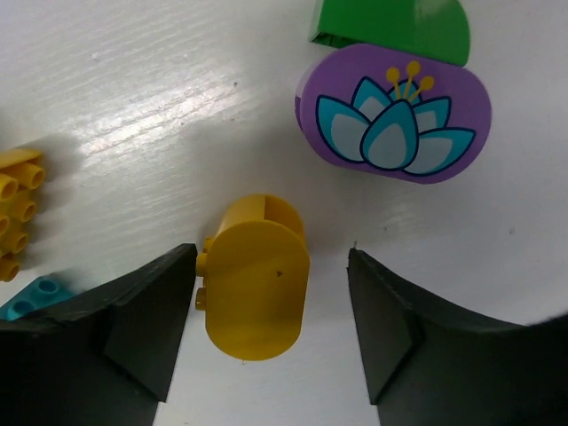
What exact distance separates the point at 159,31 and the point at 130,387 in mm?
120

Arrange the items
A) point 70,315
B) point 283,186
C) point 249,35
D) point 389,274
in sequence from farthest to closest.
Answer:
point 283,186 > point 249,35 > point 389,274 > point 70,315

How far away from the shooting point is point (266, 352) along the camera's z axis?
0.467ft

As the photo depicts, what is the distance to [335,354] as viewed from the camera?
18.4 centimetres

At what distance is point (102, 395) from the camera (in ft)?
0.246

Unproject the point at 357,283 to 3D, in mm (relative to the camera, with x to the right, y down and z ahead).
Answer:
(27, 25, 127)

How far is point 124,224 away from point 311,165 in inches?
3.40

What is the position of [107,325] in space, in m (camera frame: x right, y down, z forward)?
(-0.039, 0.024, 0.077)

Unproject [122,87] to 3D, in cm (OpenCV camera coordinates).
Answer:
(-6.3, -5.0, 13.5)

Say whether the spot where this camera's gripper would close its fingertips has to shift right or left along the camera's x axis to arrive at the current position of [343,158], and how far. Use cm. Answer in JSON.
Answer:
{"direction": "right", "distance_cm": 2.6}

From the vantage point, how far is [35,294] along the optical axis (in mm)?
151

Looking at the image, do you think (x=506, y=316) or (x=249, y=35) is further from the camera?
(x=506, y=316)

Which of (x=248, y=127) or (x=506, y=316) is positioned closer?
(x=248, y=127)

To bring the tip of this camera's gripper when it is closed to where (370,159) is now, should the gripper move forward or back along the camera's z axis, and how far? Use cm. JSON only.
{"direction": "back", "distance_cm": 3.4}

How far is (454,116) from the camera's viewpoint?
0.111 m

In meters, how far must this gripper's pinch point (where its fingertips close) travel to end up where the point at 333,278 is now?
0.037

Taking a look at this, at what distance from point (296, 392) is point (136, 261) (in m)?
0.113

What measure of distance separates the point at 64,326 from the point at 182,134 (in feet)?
0.309

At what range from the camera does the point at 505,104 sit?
0.461 ft

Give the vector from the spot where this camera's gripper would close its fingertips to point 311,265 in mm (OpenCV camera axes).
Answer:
(19, 7, 15)

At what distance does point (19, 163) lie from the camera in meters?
0.133

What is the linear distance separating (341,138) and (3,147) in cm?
13.7

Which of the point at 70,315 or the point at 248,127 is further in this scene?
the point at 248,127

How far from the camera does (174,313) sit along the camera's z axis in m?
0.122

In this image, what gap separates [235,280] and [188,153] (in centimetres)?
5.6

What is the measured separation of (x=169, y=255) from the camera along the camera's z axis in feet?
0.429

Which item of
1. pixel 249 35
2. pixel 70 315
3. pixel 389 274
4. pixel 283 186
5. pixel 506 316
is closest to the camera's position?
pixel 70 315
